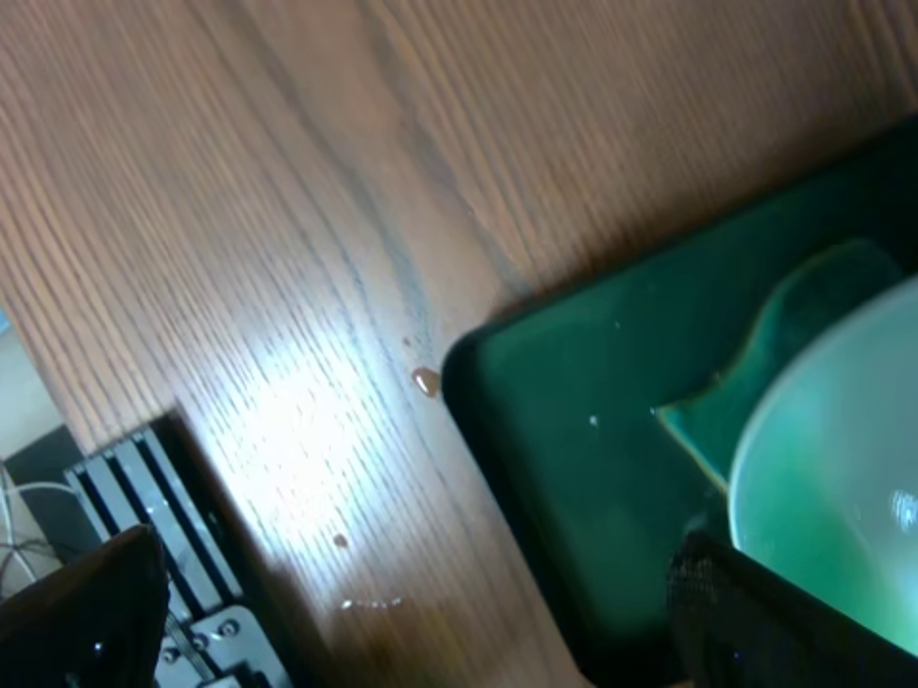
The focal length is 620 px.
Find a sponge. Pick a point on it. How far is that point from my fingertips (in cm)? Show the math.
Where the fingertips would meet: pixel (410, 563), depth ~ 9.5 cm
Sponge: pixel (767, 354), depth ~ 27.4 cm
Forward = object depth - fingertip depth = 27.4 - 9.5 = 17.9 cm
Right of the fingertips ~ 15.7 cm
Down from the fingertips ~ -2.9 cm
Total distance = sqrt(forward**2 + right**2 + down**2) = sqrt(17.9**2 + 15.7**2 + (-2.9)**2) = 24.0 cm
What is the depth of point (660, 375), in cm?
30.1
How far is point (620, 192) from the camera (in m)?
0.30
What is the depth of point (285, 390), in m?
0.33
